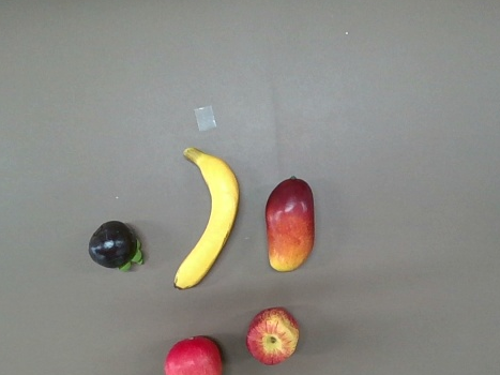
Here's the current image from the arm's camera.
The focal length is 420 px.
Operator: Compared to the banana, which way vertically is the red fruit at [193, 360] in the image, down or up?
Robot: Down
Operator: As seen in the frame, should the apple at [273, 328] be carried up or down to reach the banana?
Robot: Up
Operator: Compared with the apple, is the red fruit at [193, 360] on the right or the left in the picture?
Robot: Left
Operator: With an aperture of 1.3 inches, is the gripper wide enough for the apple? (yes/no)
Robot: No
